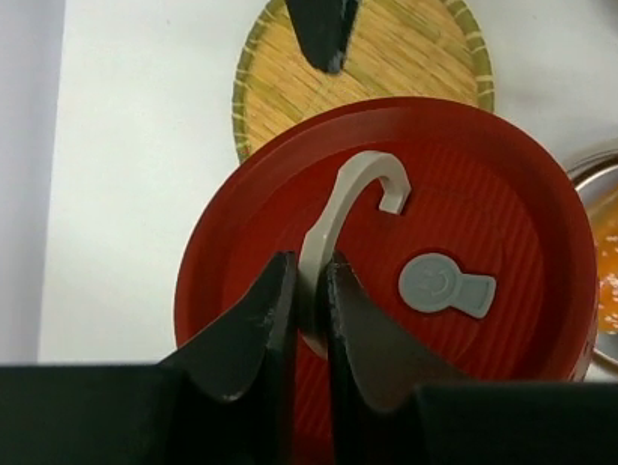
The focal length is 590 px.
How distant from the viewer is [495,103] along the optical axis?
0.308 metres

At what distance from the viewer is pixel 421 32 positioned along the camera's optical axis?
1.030 feet

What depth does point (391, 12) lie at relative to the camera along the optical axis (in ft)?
1.060

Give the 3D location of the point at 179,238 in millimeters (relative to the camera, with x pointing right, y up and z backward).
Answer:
(-103, -4, -471)

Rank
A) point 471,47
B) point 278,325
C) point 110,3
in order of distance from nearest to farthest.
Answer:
point 278,325
point 471,47
point 110,3

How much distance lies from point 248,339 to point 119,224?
1.493 ft

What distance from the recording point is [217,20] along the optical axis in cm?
42.0

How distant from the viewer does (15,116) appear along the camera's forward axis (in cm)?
54.2

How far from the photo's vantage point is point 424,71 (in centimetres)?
31.8

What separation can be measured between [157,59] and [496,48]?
27.8 centimetres

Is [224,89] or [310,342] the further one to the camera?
[224,89]

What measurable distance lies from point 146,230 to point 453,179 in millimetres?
375

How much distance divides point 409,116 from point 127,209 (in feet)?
1.260

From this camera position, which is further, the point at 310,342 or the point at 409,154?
the point at 409,154

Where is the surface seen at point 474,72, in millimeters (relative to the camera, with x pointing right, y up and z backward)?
(85, 82, -295)

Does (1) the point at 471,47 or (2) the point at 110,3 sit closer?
(1) the point at 471,47

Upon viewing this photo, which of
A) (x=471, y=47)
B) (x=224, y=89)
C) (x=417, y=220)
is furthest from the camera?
(x=224, y=89)

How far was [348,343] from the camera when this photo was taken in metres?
0.089

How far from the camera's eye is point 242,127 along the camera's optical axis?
39.2 centimetres

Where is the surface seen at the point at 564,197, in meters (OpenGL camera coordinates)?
(0.063, 0.009, -0.145)

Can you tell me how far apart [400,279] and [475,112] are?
5.4 centimetres

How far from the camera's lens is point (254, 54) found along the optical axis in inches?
14.95

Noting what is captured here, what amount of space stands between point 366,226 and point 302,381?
0.044 m
